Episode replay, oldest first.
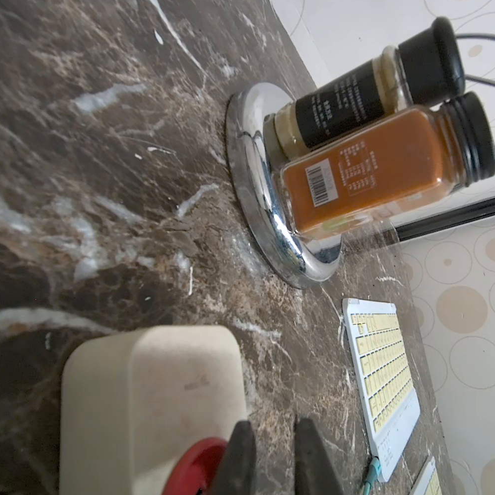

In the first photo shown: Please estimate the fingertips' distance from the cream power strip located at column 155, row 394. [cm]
3.5 cm.
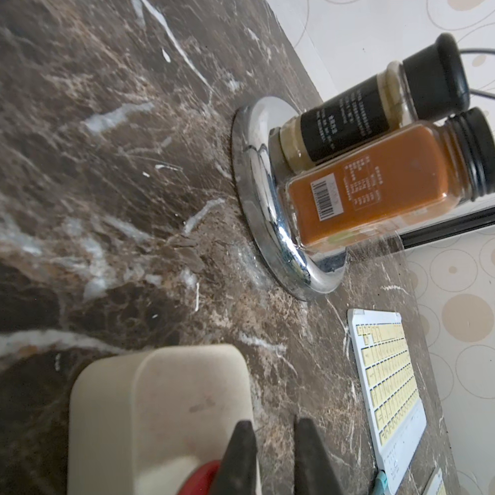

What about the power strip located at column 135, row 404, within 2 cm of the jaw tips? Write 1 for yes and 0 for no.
0
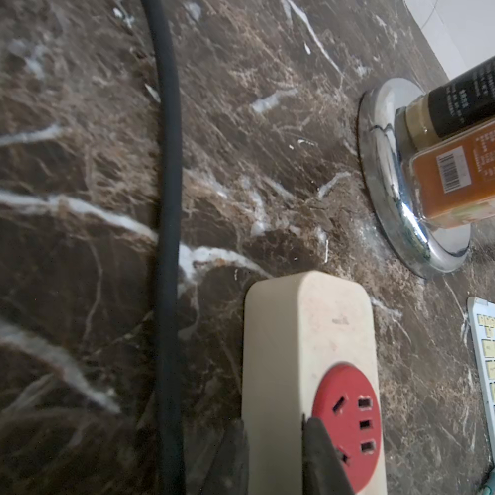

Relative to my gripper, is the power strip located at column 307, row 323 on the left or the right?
Confirmed: right.
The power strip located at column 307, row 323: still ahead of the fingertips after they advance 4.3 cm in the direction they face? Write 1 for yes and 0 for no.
0
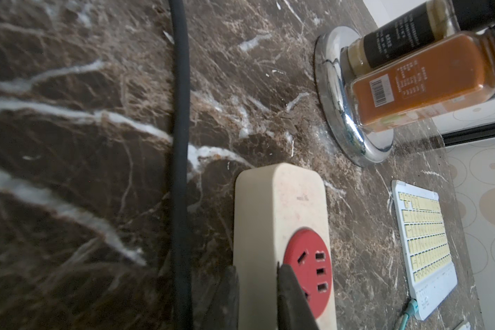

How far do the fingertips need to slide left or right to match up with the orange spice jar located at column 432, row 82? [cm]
I'd say 12.7 cm to the right.
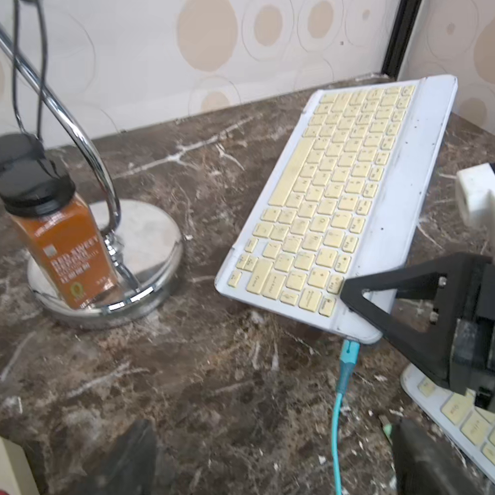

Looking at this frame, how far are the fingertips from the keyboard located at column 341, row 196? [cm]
22.0 cm away.
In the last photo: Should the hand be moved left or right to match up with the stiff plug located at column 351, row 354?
Right, judging by the image.
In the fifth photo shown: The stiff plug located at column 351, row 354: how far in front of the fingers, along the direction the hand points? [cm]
10.2 cm ahead.
